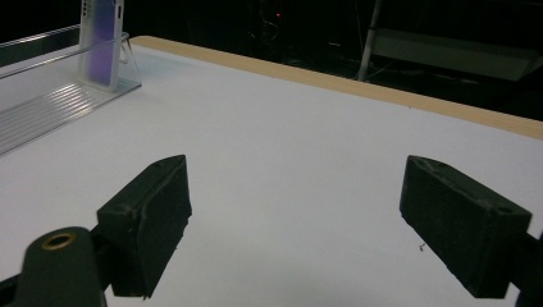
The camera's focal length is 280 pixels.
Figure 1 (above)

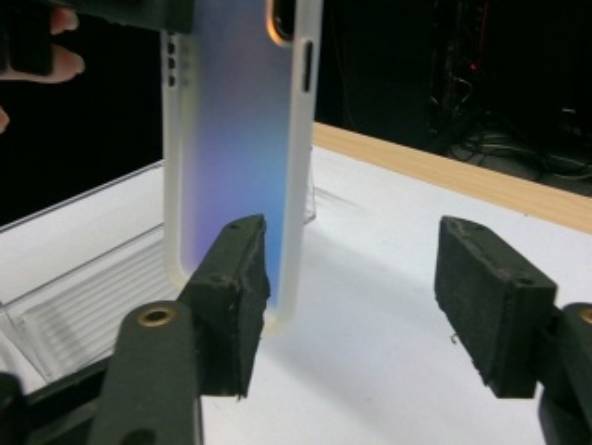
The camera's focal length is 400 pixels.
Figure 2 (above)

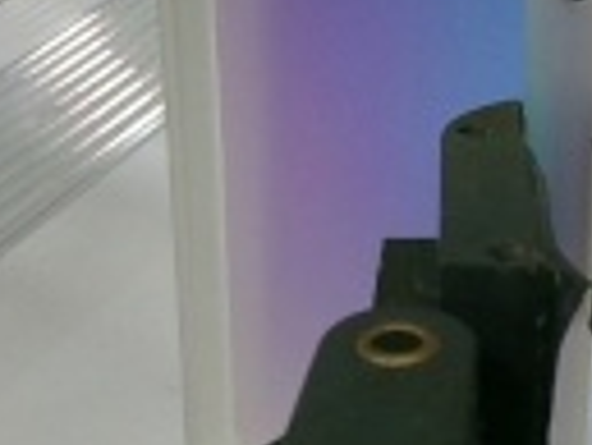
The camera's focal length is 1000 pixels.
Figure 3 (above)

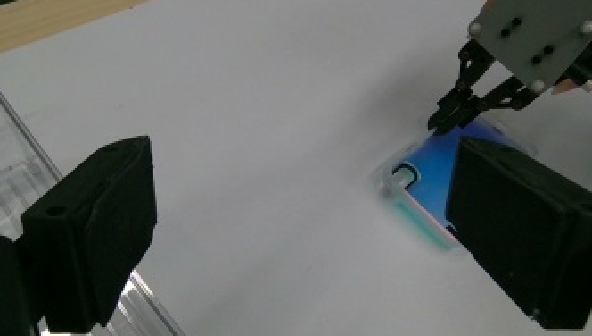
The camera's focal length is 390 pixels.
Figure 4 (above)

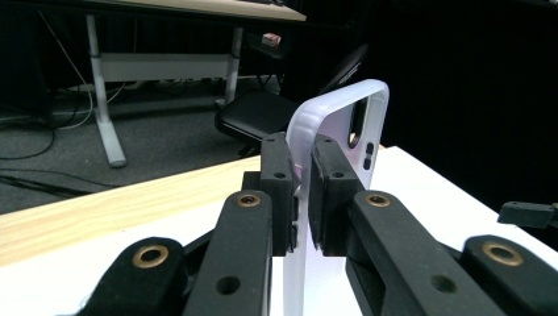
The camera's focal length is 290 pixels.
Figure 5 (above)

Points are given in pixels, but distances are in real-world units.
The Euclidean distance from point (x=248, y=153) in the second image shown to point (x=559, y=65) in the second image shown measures 1800mm.
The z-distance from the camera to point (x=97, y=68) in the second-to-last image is 317mm.
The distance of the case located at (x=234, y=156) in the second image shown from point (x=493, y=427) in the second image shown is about 195mm.
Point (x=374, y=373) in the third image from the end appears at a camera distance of 66mm.
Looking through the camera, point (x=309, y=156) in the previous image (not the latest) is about 304mm away.
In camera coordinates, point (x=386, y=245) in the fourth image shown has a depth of 271mm.
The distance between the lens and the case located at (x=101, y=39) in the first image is 369mm.
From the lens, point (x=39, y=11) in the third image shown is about 445mm away.
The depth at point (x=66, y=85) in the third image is 396mm.
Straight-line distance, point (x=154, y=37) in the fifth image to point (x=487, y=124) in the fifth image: 1695mm.
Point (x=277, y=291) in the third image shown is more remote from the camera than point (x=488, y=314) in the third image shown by 71mm.
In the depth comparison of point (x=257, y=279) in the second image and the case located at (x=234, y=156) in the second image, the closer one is point (x=257, y=279) in the second image.
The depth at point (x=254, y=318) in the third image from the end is 148mm.
